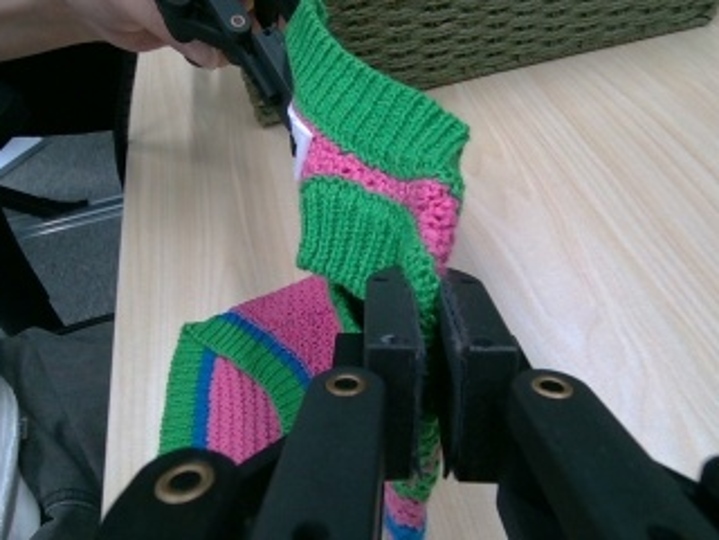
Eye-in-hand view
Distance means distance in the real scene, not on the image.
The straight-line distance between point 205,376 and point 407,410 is 16.9 cm.
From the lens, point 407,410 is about 7.5 cm away.
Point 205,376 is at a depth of 22.3 cm.
